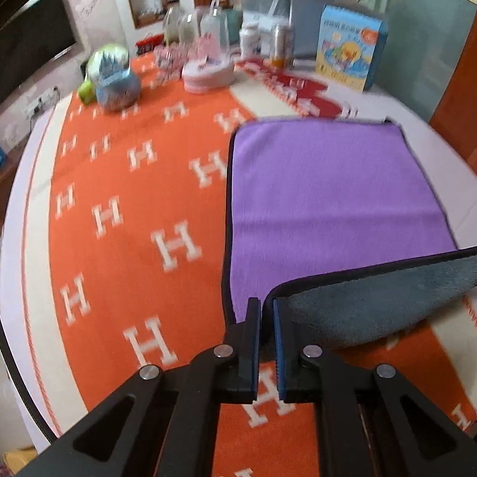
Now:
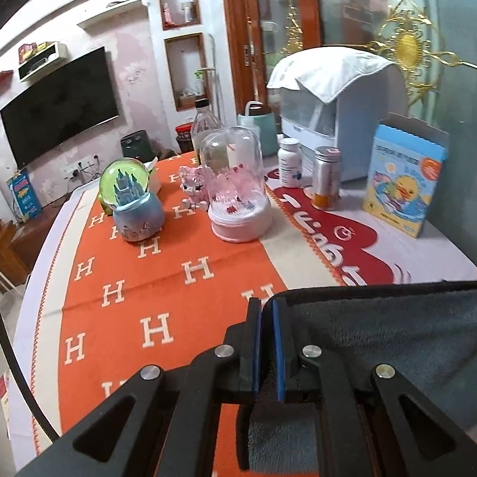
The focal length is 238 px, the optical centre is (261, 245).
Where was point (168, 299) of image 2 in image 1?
[151, 136]
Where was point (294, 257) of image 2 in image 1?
[257, 95]
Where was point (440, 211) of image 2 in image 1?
[392, 87]
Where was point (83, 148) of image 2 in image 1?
[42, 83]
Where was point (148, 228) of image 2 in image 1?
[129, 93]
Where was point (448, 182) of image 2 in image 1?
[398, 65]
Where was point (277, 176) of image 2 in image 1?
[239, 53]
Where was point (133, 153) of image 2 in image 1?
hidden
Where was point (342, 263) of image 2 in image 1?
[297, 97]
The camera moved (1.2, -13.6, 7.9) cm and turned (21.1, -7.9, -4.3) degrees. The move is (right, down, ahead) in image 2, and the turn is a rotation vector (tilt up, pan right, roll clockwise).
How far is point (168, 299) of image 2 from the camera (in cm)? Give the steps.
Match in image 1: (151, 136)
Lens distortion: too large to triangulate
Estimated depth ≈ 31.4 cm
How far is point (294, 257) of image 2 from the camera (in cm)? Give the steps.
Match in image 1: (257, 95)
Lens distortion: too large to triangulate
Estimated depth ≈ 35.6 cm
